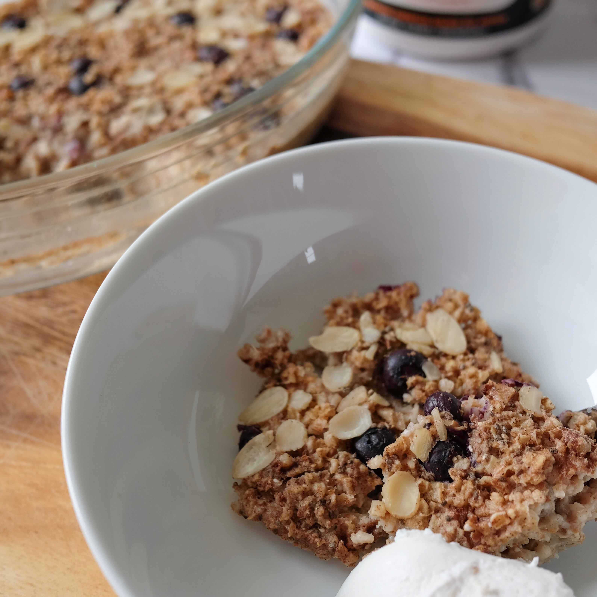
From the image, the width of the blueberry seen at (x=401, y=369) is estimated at 13 millimeters.
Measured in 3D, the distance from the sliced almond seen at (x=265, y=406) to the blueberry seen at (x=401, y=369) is 38 millimeters.
